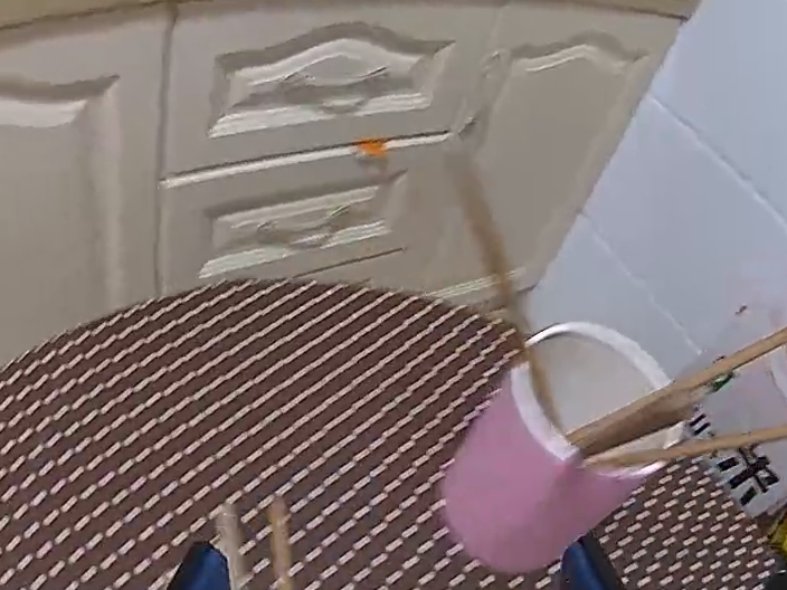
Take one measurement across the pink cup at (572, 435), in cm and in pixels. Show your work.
True size ≈ 13.3 cm
Opposite edges: (482, 563), (636, 345)
Size in pixels = √((636 - 482)² + (563 - 345)²) = 267 px
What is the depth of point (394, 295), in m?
0.449
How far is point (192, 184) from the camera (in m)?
0.745
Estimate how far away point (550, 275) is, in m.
1.414
